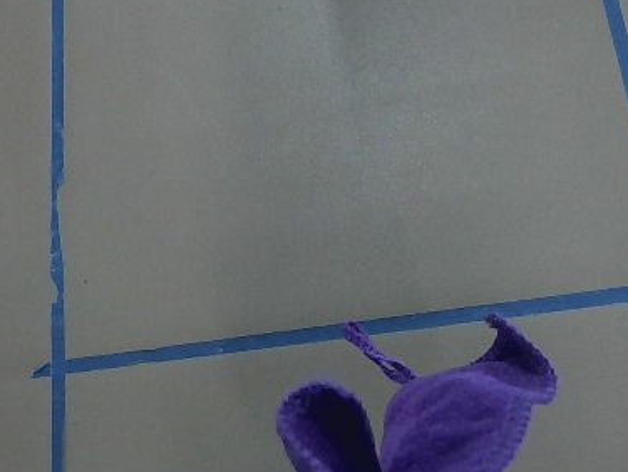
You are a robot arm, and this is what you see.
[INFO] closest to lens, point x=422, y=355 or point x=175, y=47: point x=422, y=355
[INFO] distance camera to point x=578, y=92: 51.5 centimetres
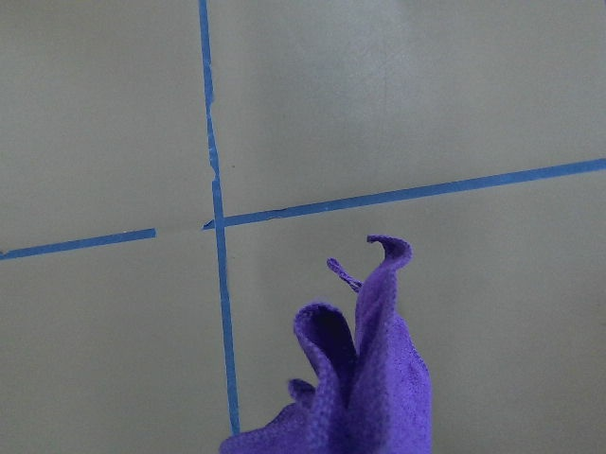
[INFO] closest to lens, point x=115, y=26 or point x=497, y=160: point x=497, y=160
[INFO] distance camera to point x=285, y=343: 42.6 centimetres
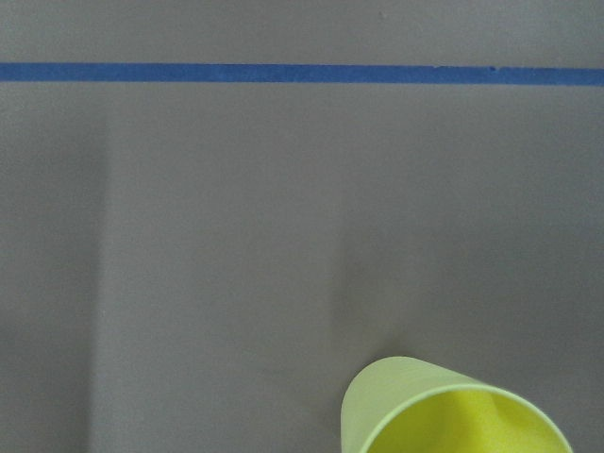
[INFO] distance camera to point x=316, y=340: 22.1 centimetres
